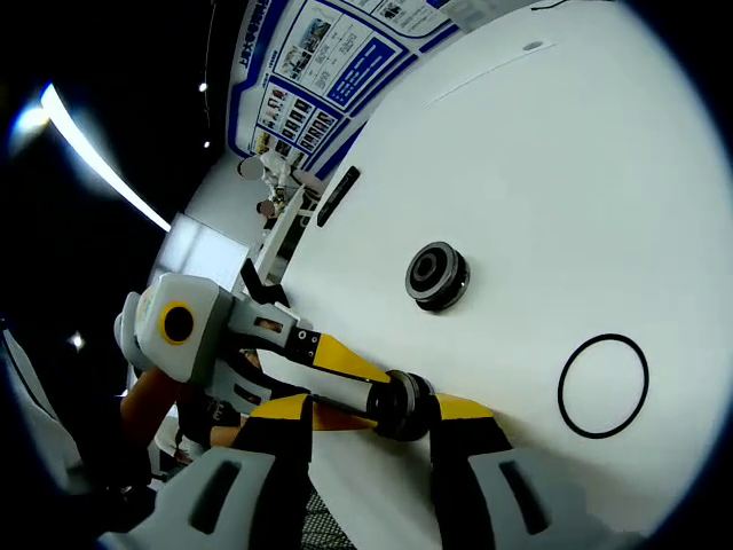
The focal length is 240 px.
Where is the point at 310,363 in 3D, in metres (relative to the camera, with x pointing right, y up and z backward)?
(-0.035, -0.047, -0.134)

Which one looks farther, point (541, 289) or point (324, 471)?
point (324, 471)

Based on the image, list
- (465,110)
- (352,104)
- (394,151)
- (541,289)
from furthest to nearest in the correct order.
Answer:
1. (352,104)
2. (394,151)
3. (465,110)
4. (541,289)

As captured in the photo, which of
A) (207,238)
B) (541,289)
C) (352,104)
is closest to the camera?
(541,289)

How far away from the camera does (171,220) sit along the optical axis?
3052mm

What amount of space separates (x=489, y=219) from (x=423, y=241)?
64 millimetres

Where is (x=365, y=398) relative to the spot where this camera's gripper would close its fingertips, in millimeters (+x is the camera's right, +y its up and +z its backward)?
(-8, -25, -44)

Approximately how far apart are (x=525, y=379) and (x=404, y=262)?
5.54 inches

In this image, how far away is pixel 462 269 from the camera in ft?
0.45

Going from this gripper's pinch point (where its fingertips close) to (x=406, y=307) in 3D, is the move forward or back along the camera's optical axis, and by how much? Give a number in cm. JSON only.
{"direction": "forward", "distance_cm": 5.6}

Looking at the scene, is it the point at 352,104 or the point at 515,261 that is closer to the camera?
the point at 515,261

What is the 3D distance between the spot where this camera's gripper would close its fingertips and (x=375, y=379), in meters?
0.009

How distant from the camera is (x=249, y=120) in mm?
2533

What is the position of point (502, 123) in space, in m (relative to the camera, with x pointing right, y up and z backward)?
(0.125, 0.153, -0.168)

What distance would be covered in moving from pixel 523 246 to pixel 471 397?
8.7 centimetres

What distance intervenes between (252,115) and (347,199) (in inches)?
130.01

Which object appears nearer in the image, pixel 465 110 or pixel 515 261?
pixel 515 261

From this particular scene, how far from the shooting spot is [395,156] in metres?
0.35

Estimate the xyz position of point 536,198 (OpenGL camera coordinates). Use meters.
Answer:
(0.103, 0.053, -0.118)

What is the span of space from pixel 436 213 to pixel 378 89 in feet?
7.86

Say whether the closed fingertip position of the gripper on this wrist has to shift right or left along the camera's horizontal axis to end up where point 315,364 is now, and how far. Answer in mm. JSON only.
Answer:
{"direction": "left", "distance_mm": 36}

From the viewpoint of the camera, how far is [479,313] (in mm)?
126

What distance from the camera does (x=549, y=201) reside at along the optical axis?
110 millimetres

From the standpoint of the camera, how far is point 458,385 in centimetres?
11.6

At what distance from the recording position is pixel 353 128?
2.38 meters

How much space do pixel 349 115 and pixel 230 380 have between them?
281.2cm

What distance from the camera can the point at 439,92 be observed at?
0.34 metres
